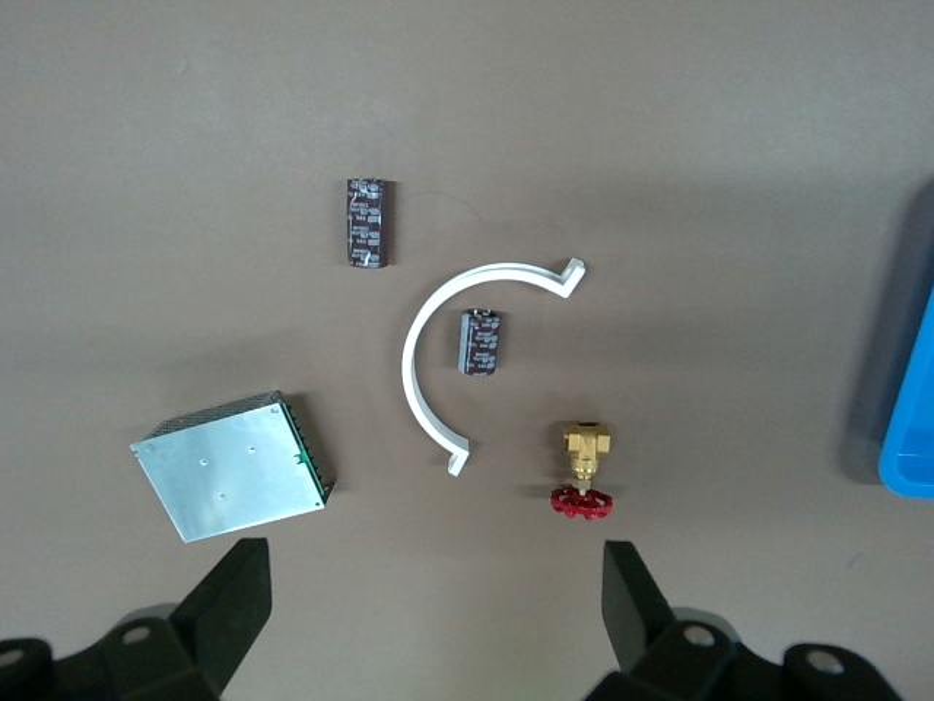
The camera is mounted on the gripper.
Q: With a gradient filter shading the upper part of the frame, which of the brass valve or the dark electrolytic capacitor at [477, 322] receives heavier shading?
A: The dark electrolytic capacitor
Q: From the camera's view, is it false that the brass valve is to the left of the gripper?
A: Yes
